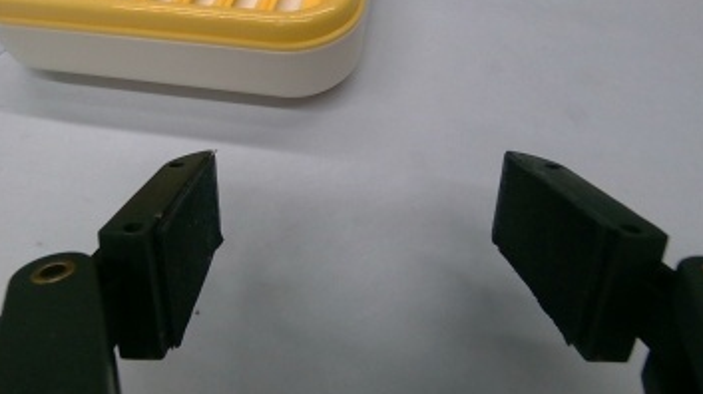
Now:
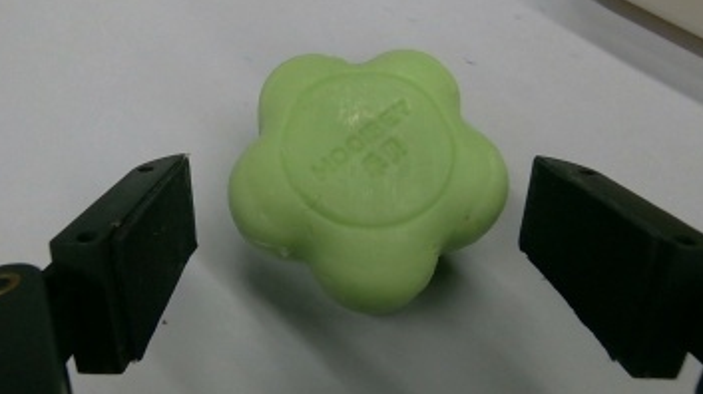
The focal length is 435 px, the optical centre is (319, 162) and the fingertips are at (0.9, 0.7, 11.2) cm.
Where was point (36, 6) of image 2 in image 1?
out of view
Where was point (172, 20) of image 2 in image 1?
out of view
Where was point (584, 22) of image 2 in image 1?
[43, 103]
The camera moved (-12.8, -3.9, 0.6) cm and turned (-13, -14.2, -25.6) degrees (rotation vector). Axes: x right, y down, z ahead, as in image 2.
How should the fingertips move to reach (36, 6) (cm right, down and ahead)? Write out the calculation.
Match in image 1: out of view, so can't triangulate
Estimated depth ≈ 16.1 cm
Right of the camera = (x − centre x) × depth ÷ focal length = (36 − 319) × 16.1 ÷ 435 = -10.5 cm
Down from the camera = (y − centre y) × depth ÷ focal length = (6 − 162) × 16.1 ÷ 435 = -5.8 cm
From the fingertips = (right, down, depth) − fingertips = (-10.5, -5.8, 16.1) − (0.9, 0.7, 11.2) = (-11.4, -6.5, 4.9) cm
If I closed now, would that point be between the fingertips? no
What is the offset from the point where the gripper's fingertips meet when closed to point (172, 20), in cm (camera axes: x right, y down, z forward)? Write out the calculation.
Match in image 1: out of view, so can't triangulate
Estimated depth ≈ 15.7 cm
Right of the camera = (x − centre x) × depth ÷ focal length = (172 − 319) × 15.7 ÷ 435 = -5.3 cm
Down from the camera = (y − centre y) × depth ÷ focal length = (20 − 162) × 15.7 ÷ 435 = -5.1 cm
From the fingertips = (right, down, depth) − fingertips = (-5.3, -5.1, 15.7) − (0.9, 0.7, 11.2) = (-6.2, -5.8, 4.5) cm
If I closed now, would that point be between the fingertips? no
